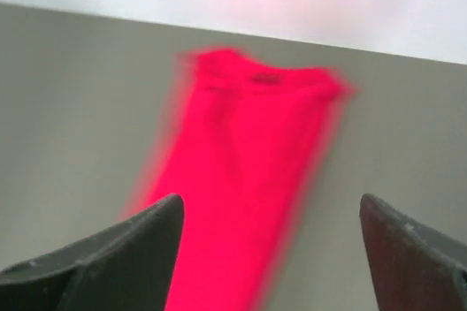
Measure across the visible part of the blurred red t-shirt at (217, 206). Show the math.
True size ~ 19.7 cm
Opposite edges: (150, 178), (287, 235)
Size in pixels = sqrt((287 - 150)**2 + (235 - 178)**2) = 148 px
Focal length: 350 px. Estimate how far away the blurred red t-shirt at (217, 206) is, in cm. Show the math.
Depth = focal length * true size / size in pixels = 350 * 19.7 / 148 = 46.6 cm
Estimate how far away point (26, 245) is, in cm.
46.3
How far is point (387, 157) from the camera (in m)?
0.418
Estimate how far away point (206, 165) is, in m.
0.449
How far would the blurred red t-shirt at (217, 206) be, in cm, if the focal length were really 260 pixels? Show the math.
Depth = focal length * true size / size in pixels = 260 * 19.7 / 148 = 34.6 cm
